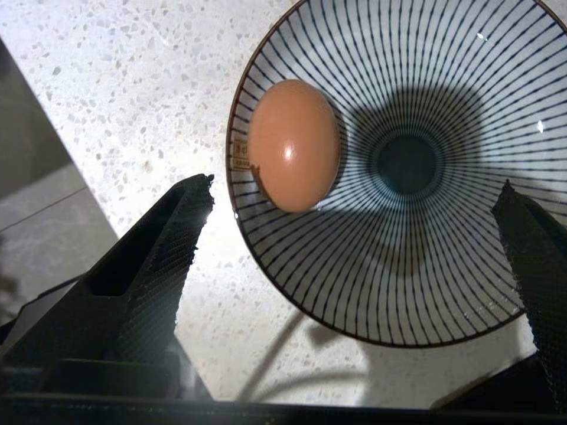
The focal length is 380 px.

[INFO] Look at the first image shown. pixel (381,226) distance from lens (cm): 20
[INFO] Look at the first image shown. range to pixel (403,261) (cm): 20
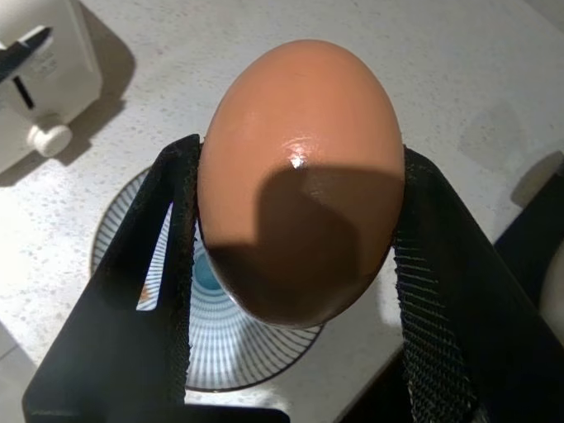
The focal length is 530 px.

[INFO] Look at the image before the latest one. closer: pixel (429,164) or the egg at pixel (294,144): egg at pixel (294,144)
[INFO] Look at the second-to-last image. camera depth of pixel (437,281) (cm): 19
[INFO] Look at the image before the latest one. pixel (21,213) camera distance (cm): 106
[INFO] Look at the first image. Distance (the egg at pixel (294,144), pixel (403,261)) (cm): 10
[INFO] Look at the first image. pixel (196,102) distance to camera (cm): 21
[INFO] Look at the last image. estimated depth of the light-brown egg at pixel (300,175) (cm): 10
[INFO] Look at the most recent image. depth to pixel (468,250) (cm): 9
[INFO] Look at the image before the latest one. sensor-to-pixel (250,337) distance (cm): 21
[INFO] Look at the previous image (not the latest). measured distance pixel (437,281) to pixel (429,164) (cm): 6
